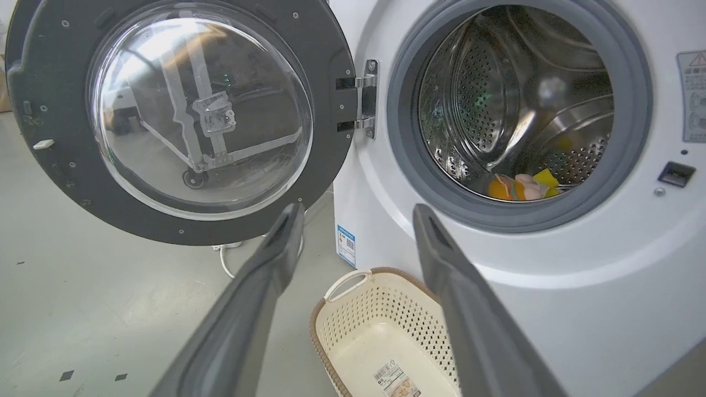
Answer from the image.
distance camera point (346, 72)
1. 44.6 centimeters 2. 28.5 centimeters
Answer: 1.
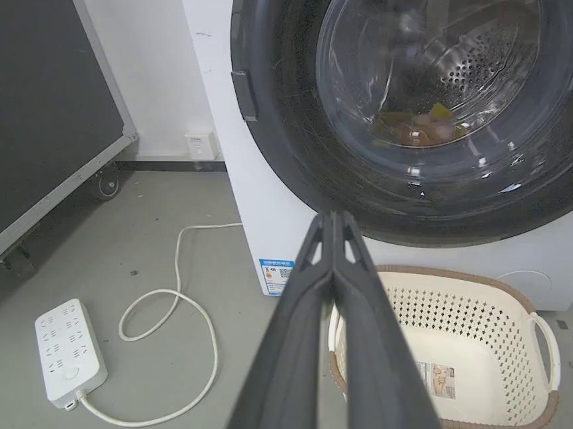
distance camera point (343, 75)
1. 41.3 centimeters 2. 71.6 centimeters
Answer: 1.
